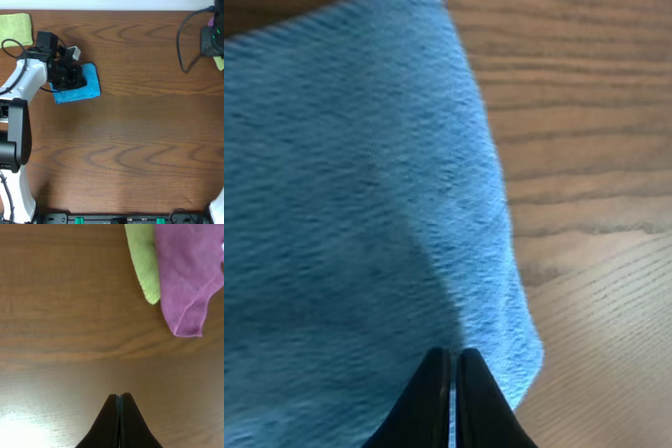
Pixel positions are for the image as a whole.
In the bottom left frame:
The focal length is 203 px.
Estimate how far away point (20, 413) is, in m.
0.323
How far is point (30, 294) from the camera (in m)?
0.321
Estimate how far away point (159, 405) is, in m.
0.366
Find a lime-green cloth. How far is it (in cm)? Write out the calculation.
Position in the image: (144, 262)
Opposite edges: (133, 264), (158, 262)
Size in the image = √((158 − 133)² + (264 − 262)²) = 25 px
Real size ≈ 3.7 cm
Distance = focal length × real size / size in the image = 203 × 3.7 / 25 = 30.0 cm
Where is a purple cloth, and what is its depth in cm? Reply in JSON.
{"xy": [194, 274], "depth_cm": 30.9}
